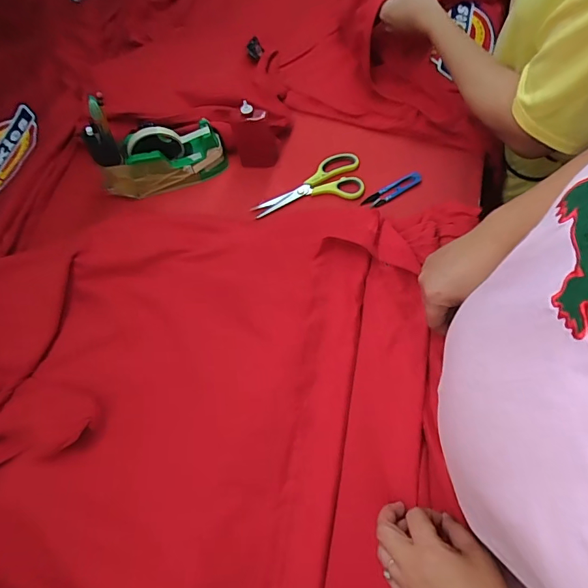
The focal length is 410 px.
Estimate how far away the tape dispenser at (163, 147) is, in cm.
60.9
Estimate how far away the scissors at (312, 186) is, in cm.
64.8
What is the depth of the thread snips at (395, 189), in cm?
63.8
